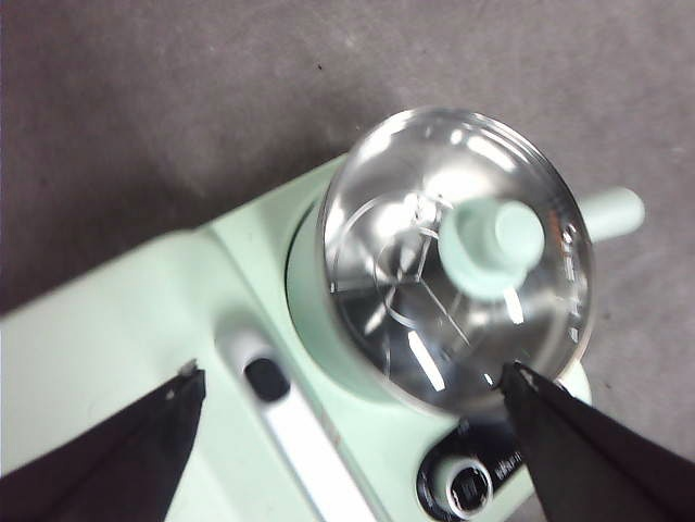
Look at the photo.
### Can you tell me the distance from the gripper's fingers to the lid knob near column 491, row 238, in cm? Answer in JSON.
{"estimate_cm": 11.4}

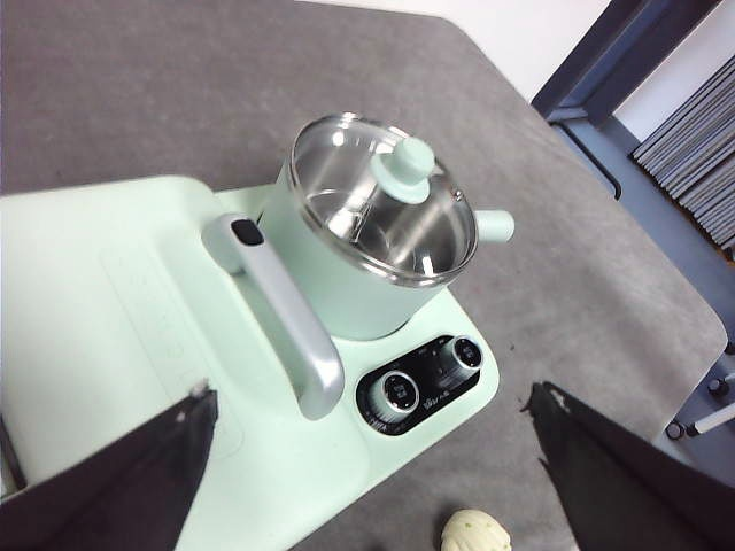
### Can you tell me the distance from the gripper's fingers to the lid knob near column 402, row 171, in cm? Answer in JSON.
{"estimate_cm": 25.7}

